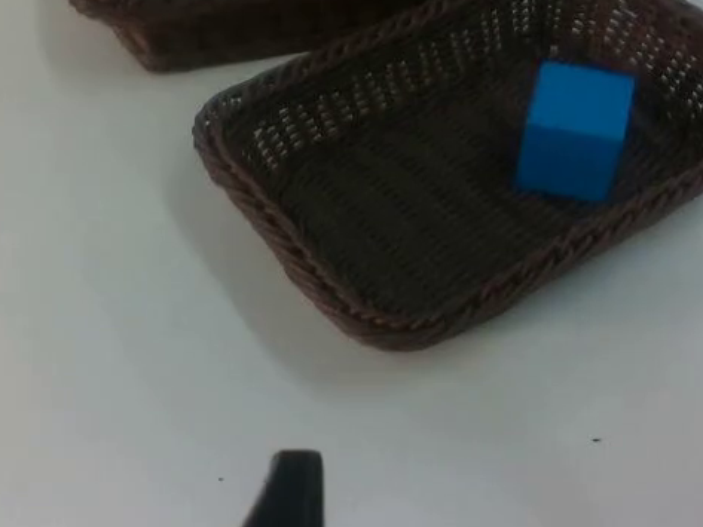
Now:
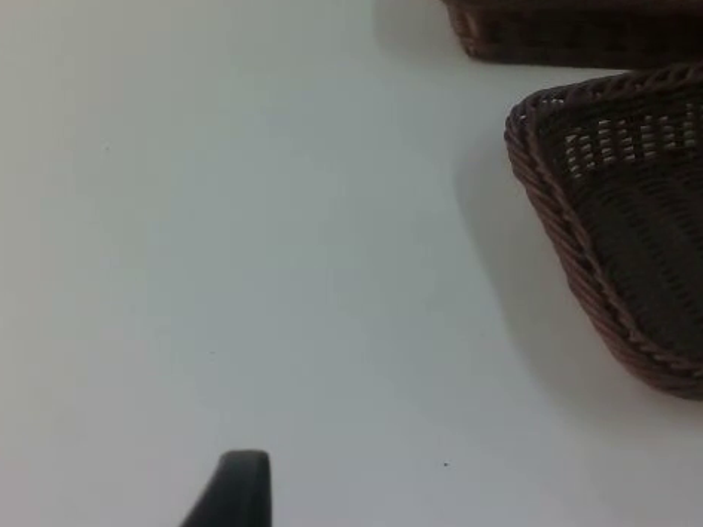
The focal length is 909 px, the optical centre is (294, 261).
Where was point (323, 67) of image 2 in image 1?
[1, 113]
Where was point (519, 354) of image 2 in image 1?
[264, 350]
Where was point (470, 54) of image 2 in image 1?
[148, 68]
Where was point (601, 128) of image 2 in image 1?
[283, 116]
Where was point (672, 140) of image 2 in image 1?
[349, 112]
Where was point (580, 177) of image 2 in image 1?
[277, 167]
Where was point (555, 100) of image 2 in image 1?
[233, 100]
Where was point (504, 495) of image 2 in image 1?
hidden
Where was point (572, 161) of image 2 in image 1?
[266, 153]
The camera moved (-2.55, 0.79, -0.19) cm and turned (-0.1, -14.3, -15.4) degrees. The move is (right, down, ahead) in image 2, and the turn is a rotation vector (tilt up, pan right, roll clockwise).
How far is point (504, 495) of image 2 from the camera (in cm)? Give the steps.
Match in image 1: hidden, so can't triangulate
Estimated depth ≈ 41.3 cm
